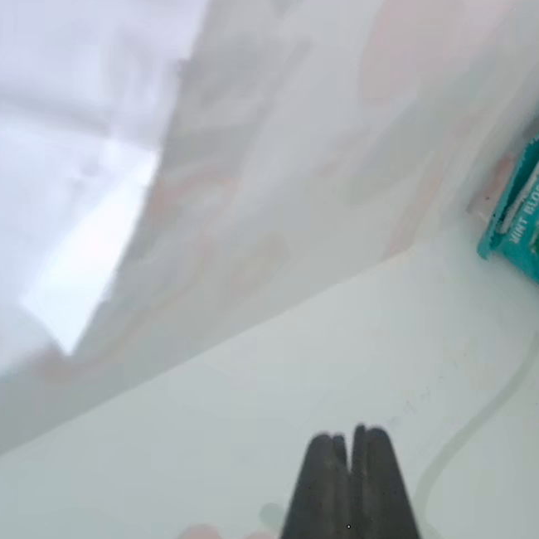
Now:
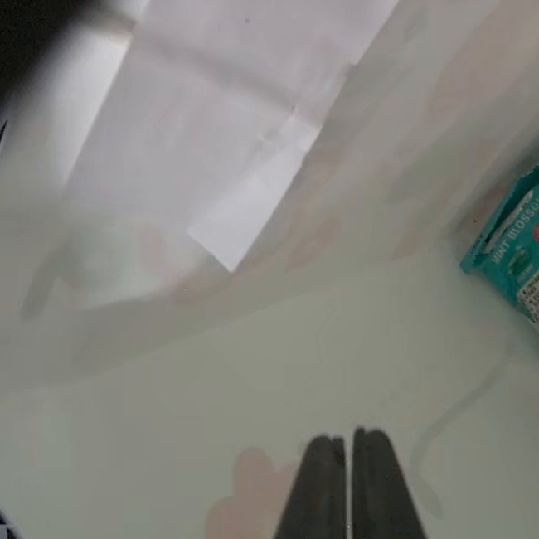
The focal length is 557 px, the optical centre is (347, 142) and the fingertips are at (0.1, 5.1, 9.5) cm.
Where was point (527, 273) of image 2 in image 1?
out of view
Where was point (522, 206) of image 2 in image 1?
[536, 175]
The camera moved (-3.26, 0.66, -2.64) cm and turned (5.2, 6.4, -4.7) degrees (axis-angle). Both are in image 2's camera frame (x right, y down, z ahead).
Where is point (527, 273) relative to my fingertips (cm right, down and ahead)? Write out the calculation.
Same point in image 1: out of view, so can't triangulate
Estimated depth ≈ 22.1 cm
Right of the camera ≈ 7.2 cm
Down from the camera ≈ 4.9 cm
Offset = (right, down, depth) − fingertips = (7.2, 4.9, 22.1) − (0.1, 5.1, 9.5) = (7.1, -0.2, 12.6) cm
Would the fingertips close on that exact spot? no
